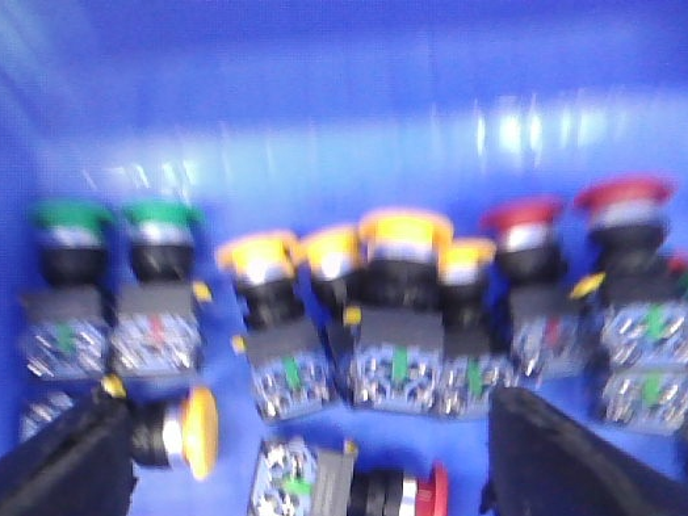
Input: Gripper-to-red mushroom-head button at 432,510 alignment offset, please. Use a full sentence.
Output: To line the gripper up with the red mushroom-head button at 432,510, it should move 56 mm right and 107 mm down.
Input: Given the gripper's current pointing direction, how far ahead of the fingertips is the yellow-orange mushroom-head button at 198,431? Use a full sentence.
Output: The approach-axis offset between the TCP and the yellow-orange mushroom-head button at 198,431 is 128 mm.
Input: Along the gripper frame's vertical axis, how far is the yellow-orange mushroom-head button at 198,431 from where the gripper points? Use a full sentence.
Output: The gripper's vertical error to the yellow-orange mushroom-head button at 198,431, expressed in its own frame, is 74 mm down.
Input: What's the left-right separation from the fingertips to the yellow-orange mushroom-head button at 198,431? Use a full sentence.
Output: The side offset from the fingertips to the yellow-orange mushroom-head button at 198,431 works out to 39 mm left.
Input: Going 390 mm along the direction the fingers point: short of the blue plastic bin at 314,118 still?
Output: Nope.
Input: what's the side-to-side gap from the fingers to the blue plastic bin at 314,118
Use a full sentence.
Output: Measured sideways from the fingers, the position of the blue plastic bin at 314,118 is 9 mm right.
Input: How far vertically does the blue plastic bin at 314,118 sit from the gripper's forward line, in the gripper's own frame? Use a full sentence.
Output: From the hand camera's perspective, the blue plastic bin at 314,118 is offset from the gripper centerline by 41 mm up.
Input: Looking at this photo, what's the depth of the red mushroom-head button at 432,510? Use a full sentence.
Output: The camera's distance to the red mushroom-head button at 432,510 comes out to 267 mm.
